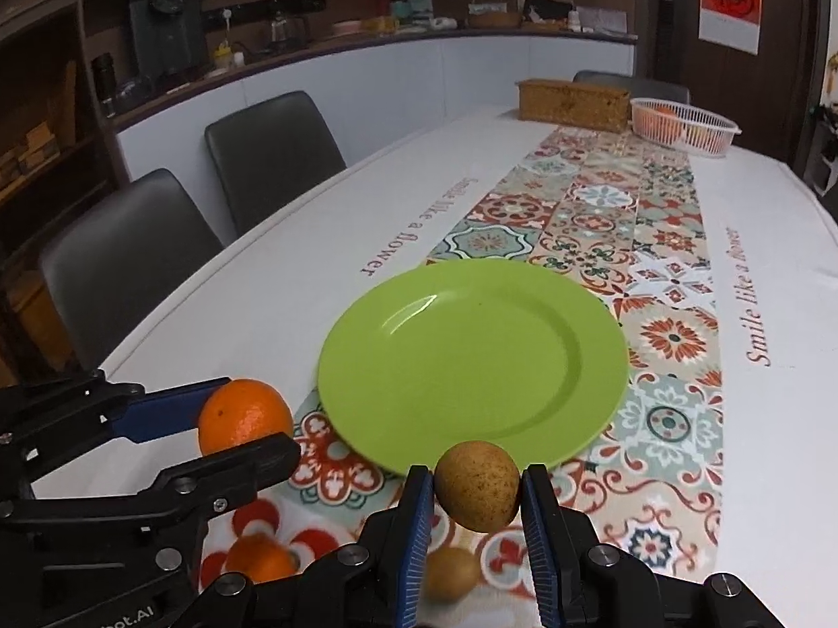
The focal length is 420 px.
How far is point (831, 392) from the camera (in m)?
0.266
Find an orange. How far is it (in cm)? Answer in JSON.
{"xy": [244, 411], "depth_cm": 13.1}
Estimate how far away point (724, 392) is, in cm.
27.5
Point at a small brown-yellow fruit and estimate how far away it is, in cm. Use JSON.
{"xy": [476, 477], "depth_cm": 11.3}
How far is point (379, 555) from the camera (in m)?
0.082
